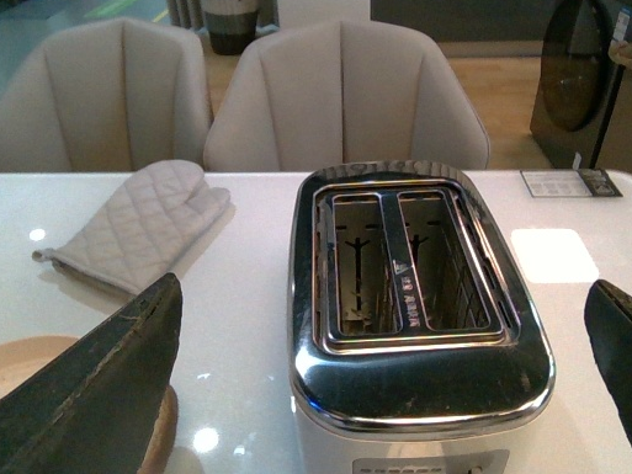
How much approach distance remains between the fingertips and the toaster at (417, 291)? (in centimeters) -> About 16.0 cm, forward only.
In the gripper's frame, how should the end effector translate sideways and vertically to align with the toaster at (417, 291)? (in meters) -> Move 0.039 m to the right and 0.145 m down.
